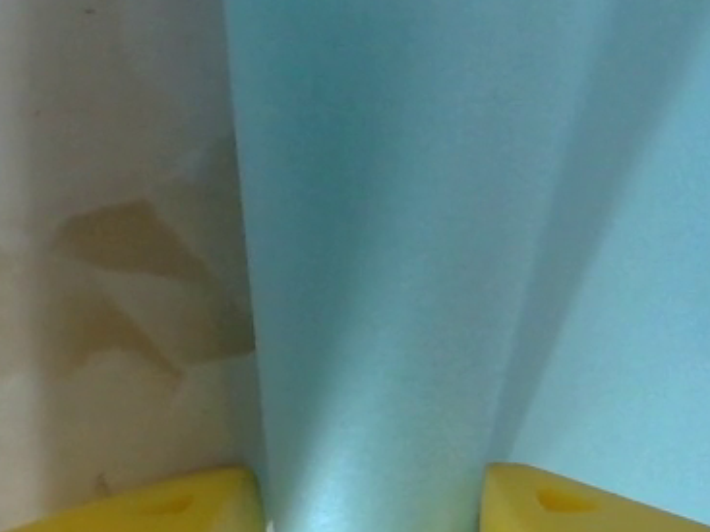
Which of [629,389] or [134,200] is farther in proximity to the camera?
[629,389]

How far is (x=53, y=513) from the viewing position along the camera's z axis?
8.4cm

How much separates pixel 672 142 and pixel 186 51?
64 millimetres

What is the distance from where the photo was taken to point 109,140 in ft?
0.242

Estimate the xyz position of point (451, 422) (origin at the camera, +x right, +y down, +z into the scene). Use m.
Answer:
(0.012, 0.020, 0.098)

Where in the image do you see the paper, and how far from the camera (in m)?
[563, 138], 0.091 m

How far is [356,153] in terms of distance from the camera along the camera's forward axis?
82 millimetres

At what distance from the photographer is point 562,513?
79 millimetres

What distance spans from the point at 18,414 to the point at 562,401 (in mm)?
69

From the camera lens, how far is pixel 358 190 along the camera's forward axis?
0.083 meters

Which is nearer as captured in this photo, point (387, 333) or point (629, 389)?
point (387, 333)

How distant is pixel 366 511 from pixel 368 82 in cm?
5.3

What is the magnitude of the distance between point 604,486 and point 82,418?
0.077m

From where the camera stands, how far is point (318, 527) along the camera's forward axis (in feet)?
0.317

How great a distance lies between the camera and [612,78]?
0.300 ft

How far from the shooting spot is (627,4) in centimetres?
8.9

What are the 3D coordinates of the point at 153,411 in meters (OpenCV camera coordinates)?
(-0.022, 0.016, 0.085)

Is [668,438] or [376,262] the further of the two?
[668,438]
